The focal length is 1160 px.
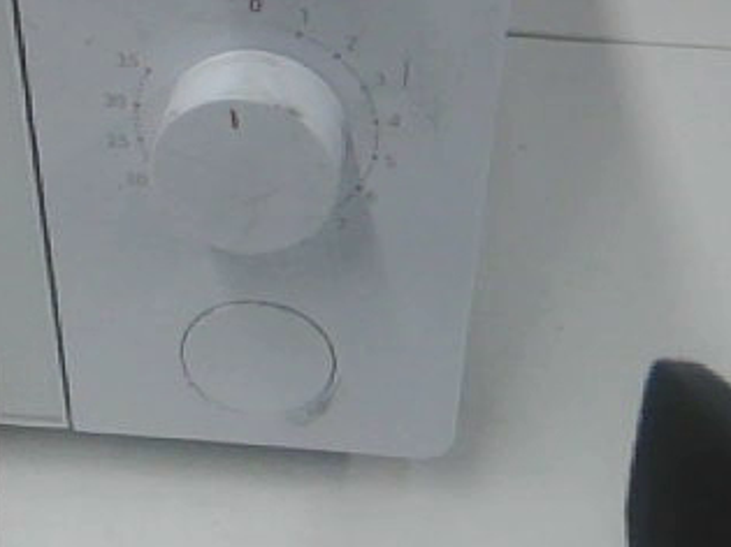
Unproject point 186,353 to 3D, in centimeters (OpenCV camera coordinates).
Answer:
(-4.1, 1.8, 27.0)

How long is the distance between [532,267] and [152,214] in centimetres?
15.9

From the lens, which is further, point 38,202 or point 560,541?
point 560,541

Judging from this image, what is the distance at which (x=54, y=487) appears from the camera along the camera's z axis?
30.2 cm

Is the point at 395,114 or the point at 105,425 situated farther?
the point at 105,425

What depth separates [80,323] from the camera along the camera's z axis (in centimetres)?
26.5

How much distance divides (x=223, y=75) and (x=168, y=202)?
0.028 meters

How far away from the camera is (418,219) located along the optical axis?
243 mm

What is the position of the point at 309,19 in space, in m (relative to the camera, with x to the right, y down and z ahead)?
(-0.010, -0.047, 0.213)

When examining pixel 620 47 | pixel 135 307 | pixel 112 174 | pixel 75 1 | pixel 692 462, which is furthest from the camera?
pixel 620 47

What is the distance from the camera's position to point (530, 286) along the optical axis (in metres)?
0.362

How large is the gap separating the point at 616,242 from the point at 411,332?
0.446 feet

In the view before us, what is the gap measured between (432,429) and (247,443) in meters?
0.045

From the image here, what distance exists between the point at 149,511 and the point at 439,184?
119mm

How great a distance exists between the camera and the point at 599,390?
1.078ft

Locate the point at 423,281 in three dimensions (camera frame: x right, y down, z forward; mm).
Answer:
(13, 2, 255)

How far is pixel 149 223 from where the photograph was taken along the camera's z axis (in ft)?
0.803

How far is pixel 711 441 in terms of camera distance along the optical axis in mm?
112

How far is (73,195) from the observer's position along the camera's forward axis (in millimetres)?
241

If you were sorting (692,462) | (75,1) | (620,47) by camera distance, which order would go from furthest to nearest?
(620,47)
(75,1)
(692,462)

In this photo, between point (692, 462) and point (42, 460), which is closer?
point (692, 462)

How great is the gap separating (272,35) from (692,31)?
1.030 feet

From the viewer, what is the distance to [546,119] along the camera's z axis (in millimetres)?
433
